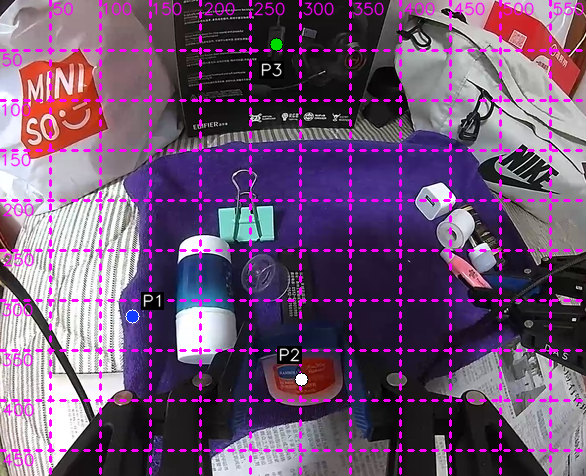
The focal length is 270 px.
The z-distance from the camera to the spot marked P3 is 22 cm.
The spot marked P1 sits 13 cm from the camera.
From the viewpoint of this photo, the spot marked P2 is 10 cm away.
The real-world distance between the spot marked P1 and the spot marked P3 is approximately 26 cm.
